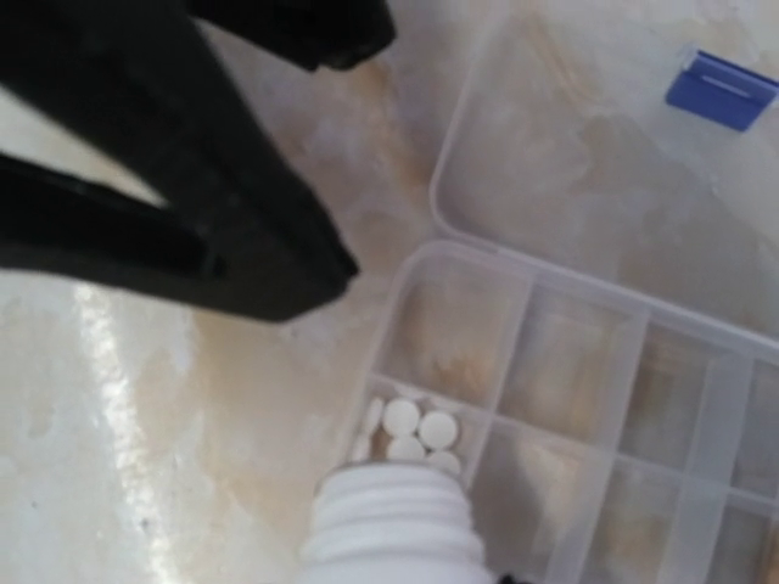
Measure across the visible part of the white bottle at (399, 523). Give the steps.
Actual span ≈ 2.5 cm
Opposite edges: (312, 523), (471, 523)
Span in pixels = 471 - 312 = 159 px
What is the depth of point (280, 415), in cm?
13.6
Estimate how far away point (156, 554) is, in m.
0.127
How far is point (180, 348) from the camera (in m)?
0.140
